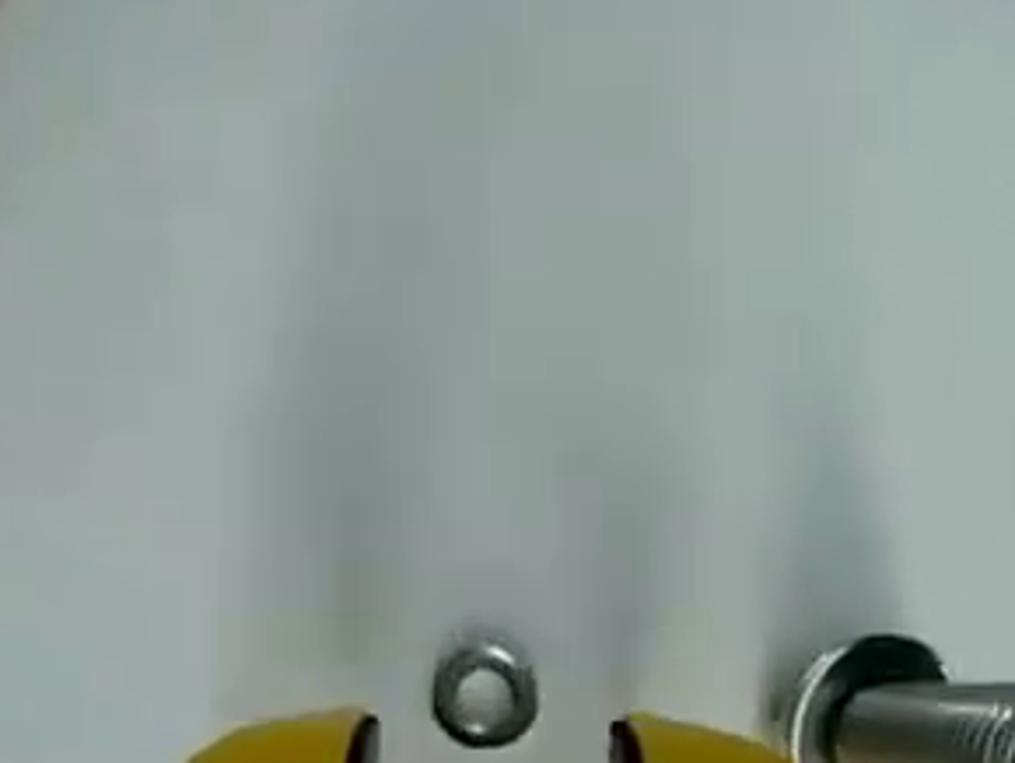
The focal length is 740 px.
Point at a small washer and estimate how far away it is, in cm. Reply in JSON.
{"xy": [481, 691], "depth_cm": 12.8}
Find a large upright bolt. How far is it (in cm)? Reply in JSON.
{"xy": [946, 743], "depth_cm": 7.2}
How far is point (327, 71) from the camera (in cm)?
18.2
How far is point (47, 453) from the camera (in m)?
0.150
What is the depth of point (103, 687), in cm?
13.2
